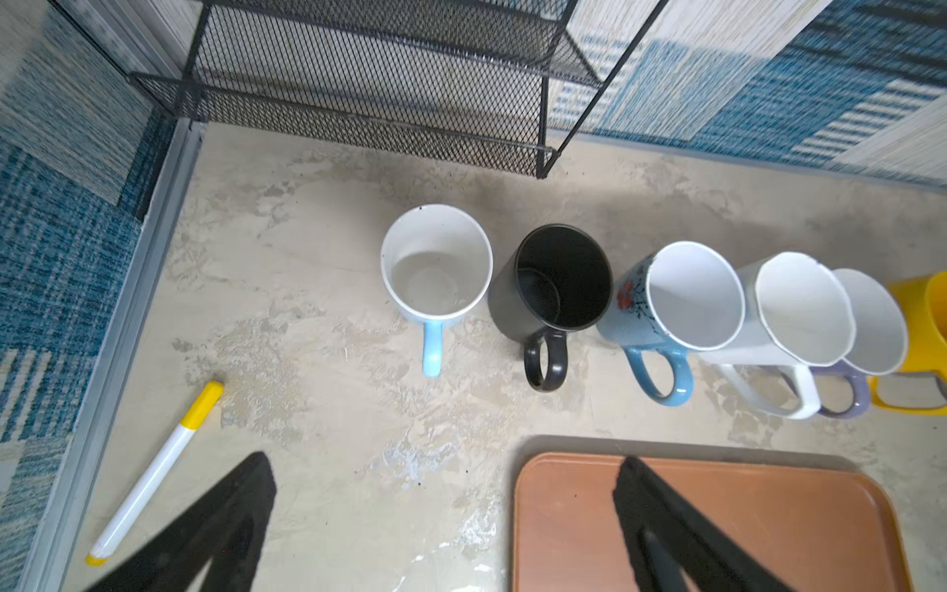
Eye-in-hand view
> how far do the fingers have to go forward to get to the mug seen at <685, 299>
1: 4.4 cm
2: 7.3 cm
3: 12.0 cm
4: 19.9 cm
4: 19.9 cm
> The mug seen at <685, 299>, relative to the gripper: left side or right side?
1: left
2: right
2: right
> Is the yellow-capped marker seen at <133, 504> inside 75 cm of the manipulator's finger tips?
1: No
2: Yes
2: Yes
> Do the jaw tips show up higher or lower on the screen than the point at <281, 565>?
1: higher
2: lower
1: higher
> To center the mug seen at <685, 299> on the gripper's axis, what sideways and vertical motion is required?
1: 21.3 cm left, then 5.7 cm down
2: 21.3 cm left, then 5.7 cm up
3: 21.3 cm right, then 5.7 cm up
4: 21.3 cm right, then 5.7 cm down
4: 21.3 cm right, then 5.7 cm down
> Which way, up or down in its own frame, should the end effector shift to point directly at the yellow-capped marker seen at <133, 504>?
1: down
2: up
1: down
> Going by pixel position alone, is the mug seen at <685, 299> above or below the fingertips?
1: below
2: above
2: above
